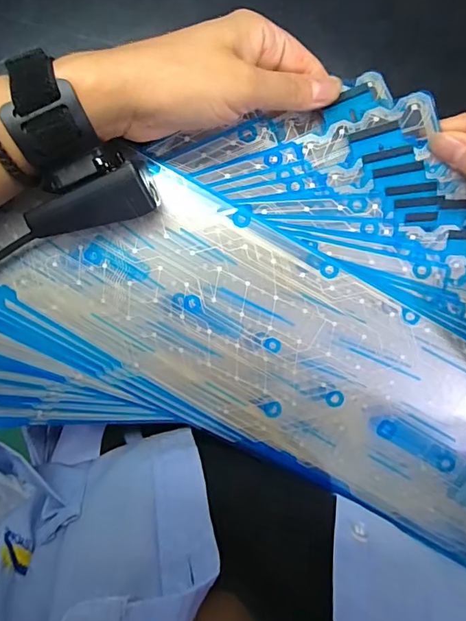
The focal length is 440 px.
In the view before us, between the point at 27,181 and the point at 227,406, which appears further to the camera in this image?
the point at 227,406

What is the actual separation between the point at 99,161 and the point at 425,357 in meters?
0.218

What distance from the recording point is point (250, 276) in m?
0.268

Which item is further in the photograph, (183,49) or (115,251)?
(115,251)

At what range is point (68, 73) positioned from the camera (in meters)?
0.182

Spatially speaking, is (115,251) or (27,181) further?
(115,251)

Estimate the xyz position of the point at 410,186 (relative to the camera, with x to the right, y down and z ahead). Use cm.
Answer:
(9.8, -7.2, 24.8)

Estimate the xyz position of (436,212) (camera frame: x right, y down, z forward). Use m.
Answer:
(0.113, -0.058, 0.253)

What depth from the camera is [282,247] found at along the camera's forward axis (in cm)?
26.4

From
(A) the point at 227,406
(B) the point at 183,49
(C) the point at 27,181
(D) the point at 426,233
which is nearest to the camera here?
(B) the point at 183,49

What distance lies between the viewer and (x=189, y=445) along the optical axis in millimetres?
287

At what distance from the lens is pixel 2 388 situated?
284 millimetres

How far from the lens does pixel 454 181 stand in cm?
24.3

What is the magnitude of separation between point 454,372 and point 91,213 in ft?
0.748

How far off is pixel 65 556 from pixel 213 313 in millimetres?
140

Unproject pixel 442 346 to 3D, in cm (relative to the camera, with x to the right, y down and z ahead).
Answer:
(12.0, 1.7, 27.7)

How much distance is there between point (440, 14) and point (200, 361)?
0.848 ft

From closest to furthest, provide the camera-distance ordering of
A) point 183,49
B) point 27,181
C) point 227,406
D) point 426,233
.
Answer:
point 183,49 → point 27,181 → point 426,233 → point 227,406

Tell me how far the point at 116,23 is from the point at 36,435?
386mm

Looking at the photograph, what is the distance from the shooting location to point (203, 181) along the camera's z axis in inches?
10.16

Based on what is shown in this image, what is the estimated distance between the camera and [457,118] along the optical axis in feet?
0.734

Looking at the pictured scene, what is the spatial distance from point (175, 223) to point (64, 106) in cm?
9.7

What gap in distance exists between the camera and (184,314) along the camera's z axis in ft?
0.895
